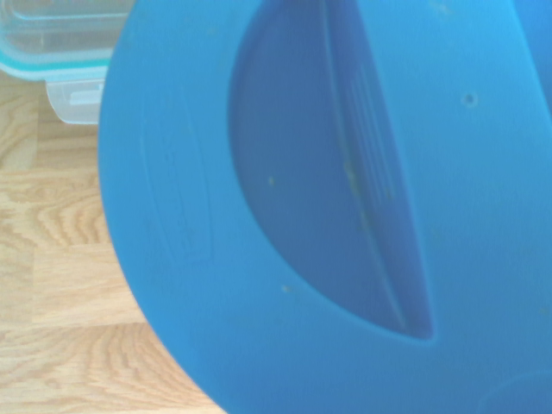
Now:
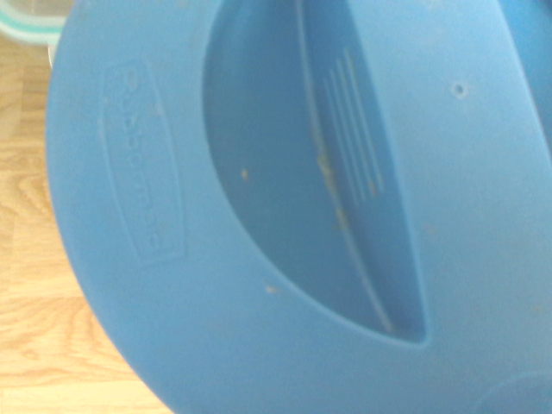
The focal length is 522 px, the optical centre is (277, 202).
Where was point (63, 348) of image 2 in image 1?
[83, 377]
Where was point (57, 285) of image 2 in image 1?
[75, 315]
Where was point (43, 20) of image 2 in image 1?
[41, 57]
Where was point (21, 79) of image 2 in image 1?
[36, 110]
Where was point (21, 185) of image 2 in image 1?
[39, 217]
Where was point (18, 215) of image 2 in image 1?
[37, 246]
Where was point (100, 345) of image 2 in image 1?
[118, 374]
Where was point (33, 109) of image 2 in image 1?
[48, 140]
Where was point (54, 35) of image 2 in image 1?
[54, 71]
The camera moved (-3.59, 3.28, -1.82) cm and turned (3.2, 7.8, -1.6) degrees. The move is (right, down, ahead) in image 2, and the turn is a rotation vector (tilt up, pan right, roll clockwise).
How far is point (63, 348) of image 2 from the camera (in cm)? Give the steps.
In image 1: (83, 377)
Lens distortion: small
With the camera's turn undone = (83, 377) rotated by (-3.2, -7.8, 1.6) degrees = (-14, 416)
Shift in x = -14 − 63 = -77 px
Pixels from centre = -14 − 277 = -291 px
Depth = (focal length × move right − pixels from centre × move ahead) ÷ shift = (522 × (-3.59) − (-291) × (-1.82)) ÷ (-77) = (-1873.98 − 529.62) ÷ (-77) = -2403.6 ÷ (-77) = 31.2 cm
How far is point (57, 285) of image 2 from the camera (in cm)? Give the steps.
In image 1: (75, 315)
Lens distortion: small
With the camera's turn undone = (75, 315) rotated by (-3.2, -7.8, 1.6) degrees = (-19, 347)
Shift in x = -19 − 57 = -76 px
Pixels from centre = -19 − 277 = -296 px
Depth = (focal length × move right − pixels from centre × move ahead) ÷ shift = (522 × (-3.59) − (-296) × (-1.82)) ÷ (-76) = (-1873.98 − 538.72) ÷ (-76) = -2412.7 ÷ (-76) = 31.7 cm
